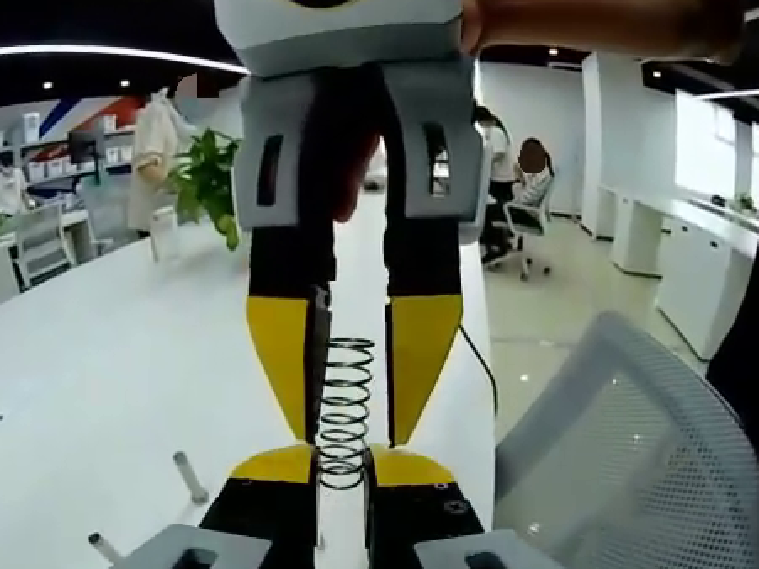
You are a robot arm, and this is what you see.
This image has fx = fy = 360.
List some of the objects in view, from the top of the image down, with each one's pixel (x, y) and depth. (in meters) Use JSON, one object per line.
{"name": "green potted plant", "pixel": [199, 179], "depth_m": 0.700}
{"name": "white office chair", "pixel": [105, 206], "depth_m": 2.080}
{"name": "white office chair", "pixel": [524, 224], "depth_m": 2.717}
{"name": "white cabinet", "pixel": [635, 248], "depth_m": 2.623}
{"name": "metal cylinder", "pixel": [199, 495], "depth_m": 0.247}

